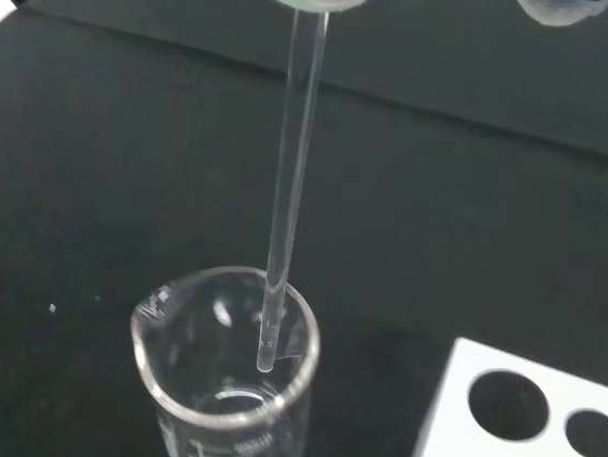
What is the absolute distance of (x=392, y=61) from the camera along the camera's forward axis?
0.526 metres

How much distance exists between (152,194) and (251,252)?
0.081 meters

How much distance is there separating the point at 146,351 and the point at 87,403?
0.352ft

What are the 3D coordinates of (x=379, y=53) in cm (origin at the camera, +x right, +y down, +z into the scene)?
(6.1, -14.1, 53.2)

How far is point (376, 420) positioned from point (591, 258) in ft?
0.559

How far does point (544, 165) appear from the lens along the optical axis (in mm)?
452

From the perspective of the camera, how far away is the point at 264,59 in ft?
1.719

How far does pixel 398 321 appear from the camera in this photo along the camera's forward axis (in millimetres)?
367

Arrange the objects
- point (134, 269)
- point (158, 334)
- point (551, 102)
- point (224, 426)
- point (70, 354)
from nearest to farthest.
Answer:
point (224, 426) → point (158, 334) → point (70, 354) → point (134, 269) → point (551, 102)

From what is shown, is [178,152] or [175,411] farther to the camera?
[178,152]

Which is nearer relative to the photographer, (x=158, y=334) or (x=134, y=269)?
(x=158, y=334)

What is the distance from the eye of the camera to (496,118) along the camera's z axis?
483 millimetres

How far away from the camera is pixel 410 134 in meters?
0.470

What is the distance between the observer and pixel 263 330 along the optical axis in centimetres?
28.1

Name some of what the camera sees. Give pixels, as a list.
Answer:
- glass rod [288,194]

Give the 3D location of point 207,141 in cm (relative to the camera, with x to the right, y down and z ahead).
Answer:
(-6.7, -6.1, 46.0)

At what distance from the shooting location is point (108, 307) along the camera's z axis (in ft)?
1.206

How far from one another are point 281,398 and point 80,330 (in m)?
0.167
